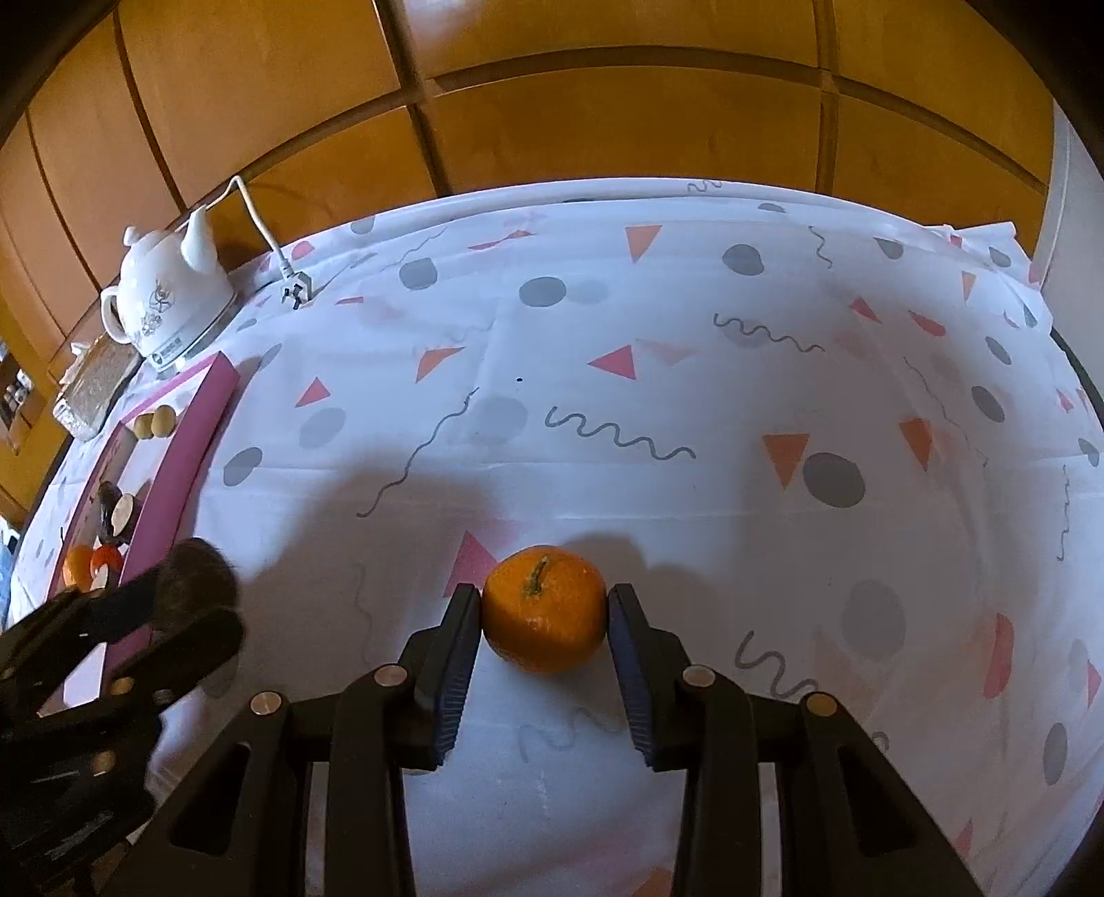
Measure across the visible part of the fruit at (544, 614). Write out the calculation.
Actual size ≈ 3.7 cm
Edges: (544, 545), (544, 673)
Size in pixels = 673 - 545 = 128 px
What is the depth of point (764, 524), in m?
0.145
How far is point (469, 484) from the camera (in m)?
0.178
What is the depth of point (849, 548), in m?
0.131
